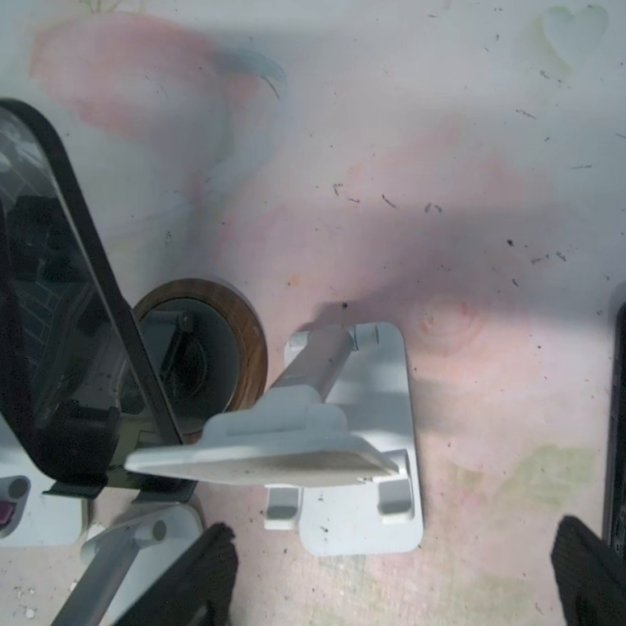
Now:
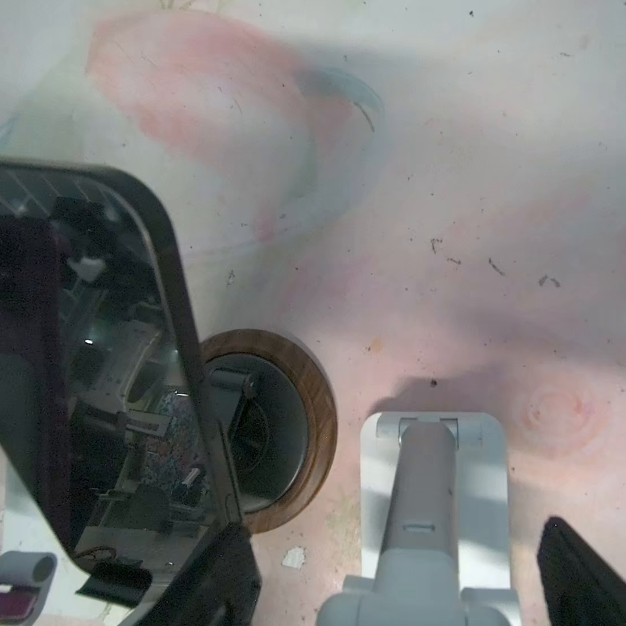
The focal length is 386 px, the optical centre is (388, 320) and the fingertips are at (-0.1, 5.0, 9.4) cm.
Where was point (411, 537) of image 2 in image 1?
[286, 382]
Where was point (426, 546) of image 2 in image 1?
[296, 383]
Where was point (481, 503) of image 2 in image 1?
[386, 396]
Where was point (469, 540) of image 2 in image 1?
[379, 429]
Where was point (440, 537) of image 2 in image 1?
[311, 380]
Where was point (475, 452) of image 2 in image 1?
[375, 352]
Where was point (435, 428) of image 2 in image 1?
[336, 331]
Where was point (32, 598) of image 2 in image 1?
[9, 508]
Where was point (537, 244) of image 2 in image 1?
[421, 178]
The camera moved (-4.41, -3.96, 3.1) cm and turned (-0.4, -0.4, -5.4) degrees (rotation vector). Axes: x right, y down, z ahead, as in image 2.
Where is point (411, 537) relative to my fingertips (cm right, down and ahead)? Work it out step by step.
Same point in image 1: (286, 382)
Lens distortion: small
With the camera's turn undone = (286, 382) rotated by (0.4, 0.4, 5.4) degrees = (284, 369)
Parallax in y = 369 - 537 = -168 px
Pixels from centre = 369 - 320 = 49 px
Depth = (focal length * move down - pixels from centre * move ahead) / parallax = (386 * (-3.96) - 49 * 3.1) / (-168) = (-1528.56 - 151.9) / (-168) = -1680.46 / (-168) = 10.0 cm
Right of the camera ~ 0.6 cm
Down from the camera ~ 5.3 cm
From the fingertips = (right, down, depth) - fingertips = (0.6, 5.3, 10.0) - (-0.1, 5.0, 9.4) = (0.7, 0.3, 0.6) cm
If I closed now, would that point be between the fingertips? yes
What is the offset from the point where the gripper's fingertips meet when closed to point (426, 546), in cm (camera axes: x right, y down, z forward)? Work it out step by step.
Same point in image 1: (296, 383)
Lens distortion: small
With the camera's turn undone = (296, 383) rotated by (0.4, 0.4, 5.4) degrees = (294, 371)
Parallax in y = 371 - 546 = -175 px
Pixels from centre = 371 - 320 = 51 px
Depth = (focal length * move down - pixels from centre * move ahead) / parallax = (386 * (-3.96) - 51 * 3.1) / (-175) = (-1528.56 - 158.1) / (-175) = -1686.66 / (-175) = 9.6 cm
Right of the camera ~ 0.9 cm
Down from the camera ~ 5.3 cm
From the fingertips = (right, down, depth) - fingertips = (0.9, 5.3, 9.6) - (-0.1, 5.0, 9.4) = (1.0, 0.3, 0.2) cm
If I closed now, would that point be between the fingertips? yes
